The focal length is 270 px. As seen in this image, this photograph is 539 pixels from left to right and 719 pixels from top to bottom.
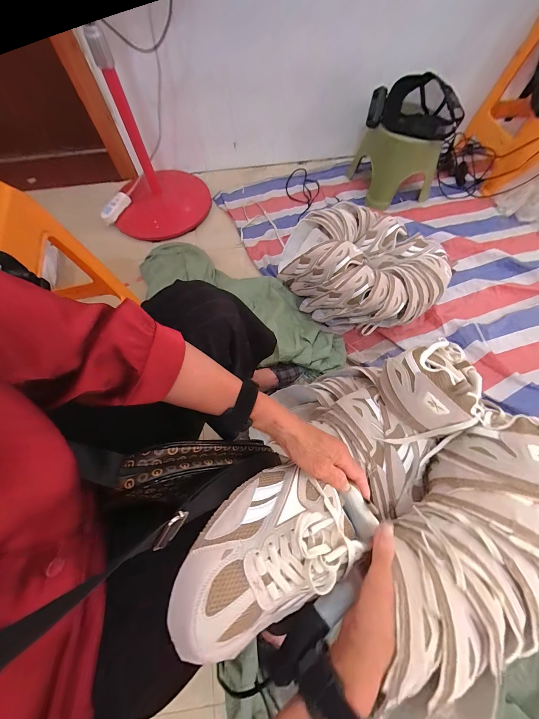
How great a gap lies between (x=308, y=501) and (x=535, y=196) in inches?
56.84

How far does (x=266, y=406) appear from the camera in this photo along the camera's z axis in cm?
31.6

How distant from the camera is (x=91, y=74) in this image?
1.32 meters

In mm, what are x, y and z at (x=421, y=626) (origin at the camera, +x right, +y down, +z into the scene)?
(147, 258, 259)

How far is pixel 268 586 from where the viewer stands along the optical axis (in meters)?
0.27

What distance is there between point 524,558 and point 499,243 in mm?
1130

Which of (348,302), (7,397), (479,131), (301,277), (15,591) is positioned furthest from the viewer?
(479,131)

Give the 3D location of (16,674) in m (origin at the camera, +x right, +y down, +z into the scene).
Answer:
(-0.158, 0.196, 0.167)

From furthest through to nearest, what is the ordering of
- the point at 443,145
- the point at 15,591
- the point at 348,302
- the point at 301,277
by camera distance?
the point at 443,145, the point at 301,277, the point at 348,302, the point at 15,591

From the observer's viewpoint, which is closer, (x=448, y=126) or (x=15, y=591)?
(x=15, y=591)

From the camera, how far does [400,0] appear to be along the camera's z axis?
819 millimetres

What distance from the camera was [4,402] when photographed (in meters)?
0.20

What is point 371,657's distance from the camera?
0.819 ft

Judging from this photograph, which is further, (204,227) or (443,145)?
(204,227)

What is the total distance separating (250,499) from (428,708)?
0.827 ft

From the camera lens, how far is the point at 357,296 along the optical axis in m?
0.75

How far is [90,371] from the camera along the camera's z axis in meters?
0.26

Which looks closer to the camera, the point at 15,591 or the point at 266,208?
the point at 15,591

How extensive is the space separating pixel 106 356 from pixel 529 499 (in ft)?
1.73

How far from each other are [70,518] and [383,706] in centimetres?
32.9

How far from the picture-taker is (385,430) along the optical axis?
1.396 ft

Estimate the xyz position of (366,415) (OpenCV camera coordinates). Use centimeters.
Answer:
(15.9, 9.2, 44.1)

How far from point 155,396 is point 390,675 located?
0.35 meters
